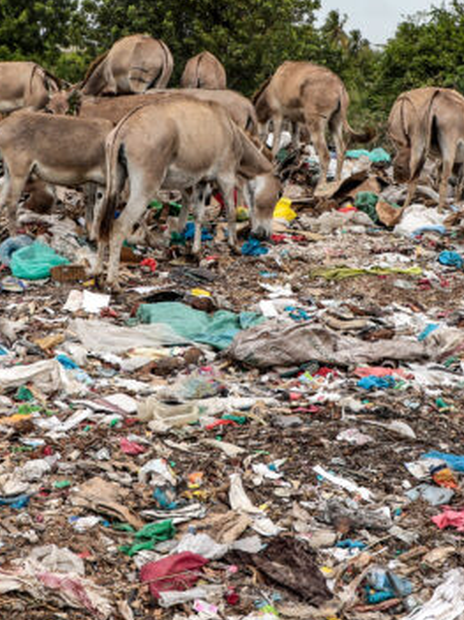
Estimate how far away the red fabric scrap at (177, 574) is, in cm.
396.1
